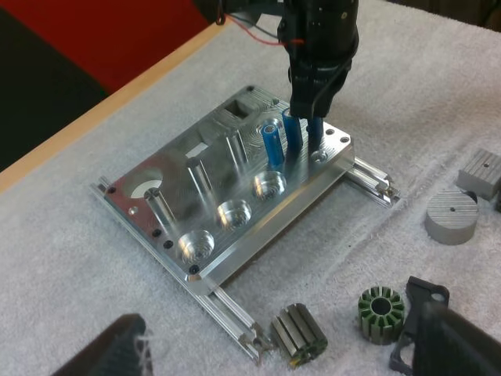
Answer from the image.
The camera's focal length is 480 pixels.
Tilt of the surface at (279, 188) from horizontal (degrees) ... 6 deg
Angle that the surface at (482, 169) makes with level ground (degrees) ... 1 deg
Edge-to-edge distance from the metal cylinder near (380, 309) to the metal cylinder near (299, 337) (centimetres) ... 3.2 cm
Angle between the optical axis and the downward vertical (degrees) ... 42 deg
